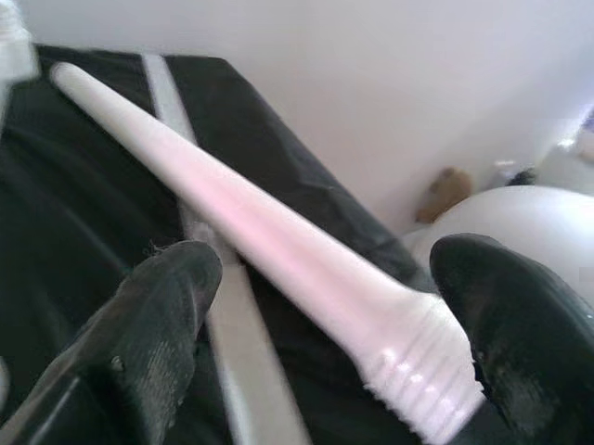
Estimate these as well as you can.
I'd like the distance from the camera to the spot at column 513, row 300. 7.0 cm.
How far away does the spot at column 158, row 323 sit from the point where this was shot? 6.6 cm.
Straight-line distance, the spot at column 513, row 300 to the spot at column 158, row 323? 6.5 cm.
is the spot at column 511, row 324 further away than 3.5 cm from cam Yes.
